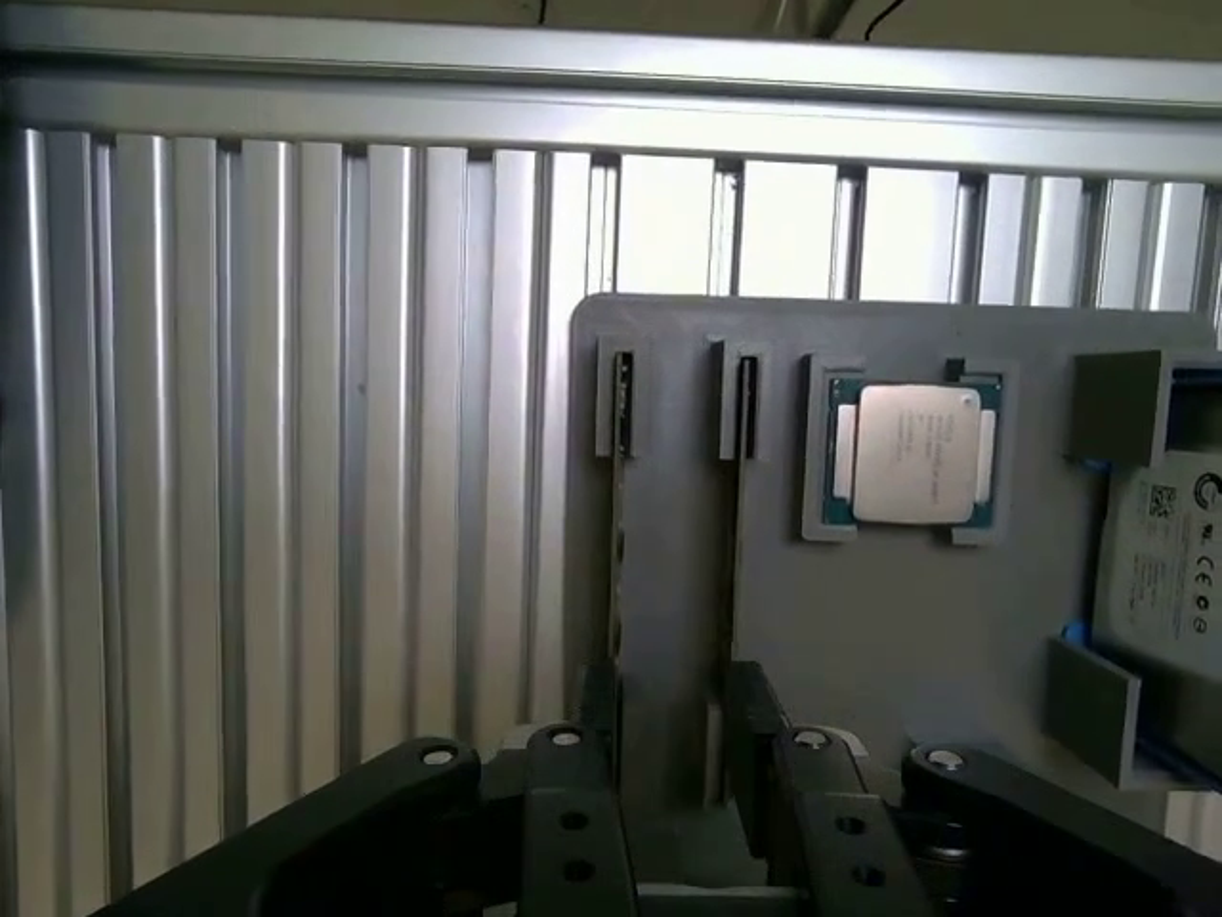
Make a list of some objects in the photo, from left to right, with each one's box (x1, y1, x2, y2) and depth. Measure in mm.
1. gray plastic tray: [565, 296, 1212, 825]; 246 mm
2. silver computer processor: [852, 384, 981, 523]; 227 mm

